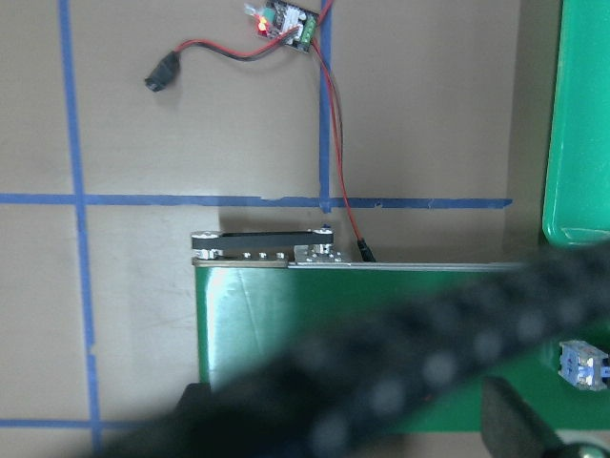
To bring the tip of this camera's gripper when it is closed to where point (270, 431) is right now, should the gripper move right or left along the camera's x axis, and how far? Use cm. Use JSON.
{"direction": "left", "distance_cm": 2.2}

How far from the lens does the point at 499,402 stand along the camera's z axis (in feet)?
0.42

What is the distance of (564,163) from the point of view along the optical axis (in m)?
0.43

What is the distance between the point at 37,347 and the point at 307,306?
11.53 inches

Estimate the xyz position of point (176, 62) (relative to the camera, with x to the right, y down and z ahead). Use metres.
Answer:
(-0.121, -0.156, 0.410)

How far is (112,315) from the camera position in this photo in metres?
0.45

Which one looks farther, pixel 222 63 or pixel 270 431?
pixel 222 63

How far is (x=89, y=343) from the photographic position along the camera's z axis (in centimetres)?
45.2

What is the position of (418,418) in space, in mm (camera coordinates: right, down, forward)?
(98, 165, 389)

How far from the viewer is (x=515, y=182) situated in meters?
0.43

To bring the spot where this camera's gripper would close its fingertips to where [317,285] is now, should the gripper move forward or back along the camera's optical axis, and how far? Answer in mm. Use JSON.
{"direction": "forward", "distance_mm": 212}

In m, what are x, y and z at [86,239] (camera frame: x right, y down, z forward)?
(-0.219, 0.008, 0.437)

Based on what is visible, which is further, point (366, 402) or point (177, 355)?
point (177, 355)

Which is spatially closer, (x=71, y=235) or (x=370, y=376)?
(x=370, y=376)

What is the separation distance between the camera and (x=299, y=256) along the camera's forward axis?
15.26 inches

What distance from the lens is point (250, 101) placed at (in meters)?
0.42

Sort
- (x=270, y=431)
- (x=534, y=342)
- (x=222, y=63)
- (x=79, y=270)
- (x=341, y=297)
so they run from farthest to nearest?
1. (x=79, y=270)
2. (x=222, y=63)
3. (x=341, y=297)
4. (x=534, y=342)
5. (x=270, y=431)

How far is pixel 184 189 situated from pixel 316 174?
0.426ft

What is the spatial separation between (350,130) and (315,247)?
0.12 m

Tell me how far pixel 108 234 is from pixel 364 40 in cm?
30.9

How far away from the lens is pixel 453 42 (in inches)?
16.30

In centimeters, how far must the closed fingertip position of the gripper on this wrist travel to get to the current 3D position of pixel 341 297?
21.4

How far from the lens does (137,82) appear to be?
41.6 centimetres

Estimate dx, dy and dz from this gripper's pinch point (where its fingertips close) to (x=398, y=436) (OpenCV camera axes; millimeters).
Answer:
(85, 162, 311)

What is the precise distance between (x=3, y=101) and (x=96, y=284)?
0.637ft

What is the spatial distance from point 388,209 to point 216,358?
0.21 m

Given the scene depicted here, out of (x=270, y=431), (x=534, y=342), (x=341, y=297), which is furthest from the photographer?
(x=341, y=297)
